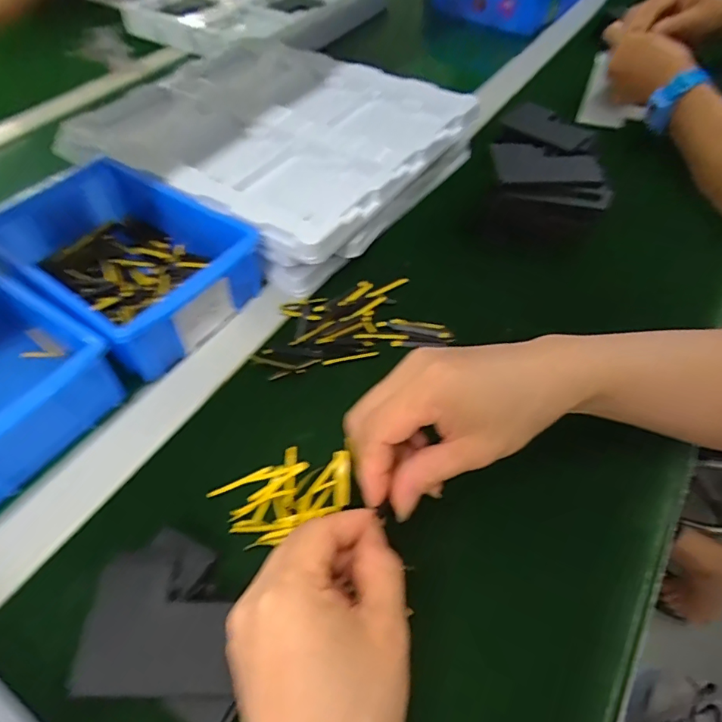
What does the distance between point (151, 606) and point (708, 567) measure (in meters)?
0.88

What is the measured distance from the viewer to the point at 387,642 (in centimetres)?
19.4

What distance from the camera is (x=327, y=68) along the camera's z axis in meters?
0.58

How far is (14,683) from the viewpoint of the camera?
257mm

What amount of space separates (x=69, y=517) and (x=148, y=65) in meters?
0.71

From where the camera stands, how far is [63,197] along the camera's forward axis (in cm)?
44.6

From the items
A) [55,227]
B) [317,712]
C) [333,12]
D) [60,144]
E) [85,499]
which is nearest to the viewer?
[317,712]

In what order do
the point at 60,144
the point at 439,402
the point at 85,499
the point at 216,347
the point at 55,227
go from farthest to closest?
the point at 60,144 → the point at 55,227 → the point at 216,347 → the point at 85,499 → the point at 439,402

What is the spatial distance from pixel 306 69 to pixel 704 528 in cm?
98.0

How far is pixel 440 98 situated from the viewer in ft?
1.72

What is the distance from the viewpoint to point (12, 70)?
26.55 inches

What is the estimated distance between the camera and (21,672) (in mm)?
262

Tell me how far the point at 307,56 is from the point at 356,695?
64.7 cm

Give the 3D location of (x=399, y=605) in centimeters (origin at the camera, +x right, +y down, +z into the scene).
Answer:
(1.6, 10.3, 21.1)

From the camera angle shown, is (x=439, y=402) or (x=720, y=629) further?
(x=720, y=629)

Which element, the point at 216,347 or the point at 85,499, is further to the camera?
the point at 216,347

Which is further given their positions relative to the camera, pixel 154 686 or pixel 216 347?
pixel 216 347

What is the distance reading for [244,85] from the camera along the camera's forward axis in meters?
0.57

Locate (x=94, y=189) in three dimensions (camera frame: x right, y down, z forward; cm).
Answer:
(-24.5, -15.8, 46.0)

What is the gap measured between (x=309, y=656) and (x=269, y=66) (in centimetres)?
63.1

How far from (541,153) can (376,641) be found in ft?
1.41

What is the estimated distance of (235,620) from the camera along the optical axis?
20.4 centimetres

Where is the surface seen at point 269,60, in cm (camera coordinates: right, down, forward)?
(-11.1, -36.6, 61.1)
